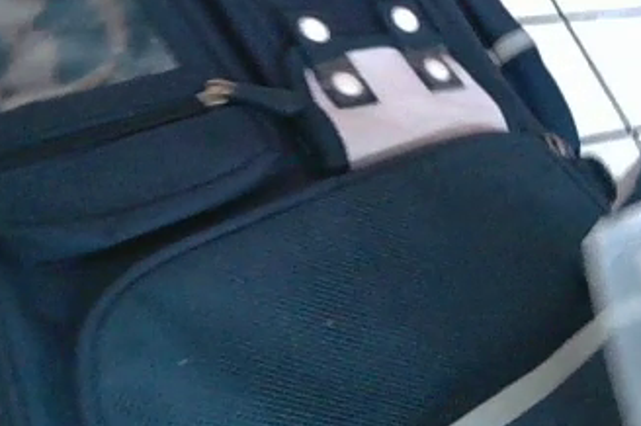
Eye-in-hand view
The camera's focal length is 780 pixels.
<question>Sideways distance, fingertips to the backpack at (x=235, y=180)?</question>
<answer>4.3 centimeters left</answer>
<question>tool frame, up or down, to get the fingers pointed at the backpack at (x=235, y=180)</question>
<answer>down</answer>
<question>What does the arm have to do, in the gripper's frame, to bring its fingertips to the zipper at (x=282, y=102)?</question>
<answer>2.8 centimeters left / 7.0 centimeters down / 22.1 centimeters forward</answer>
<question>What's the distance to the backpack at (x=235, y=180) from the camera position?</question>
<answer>29.3 centimeters</answer>
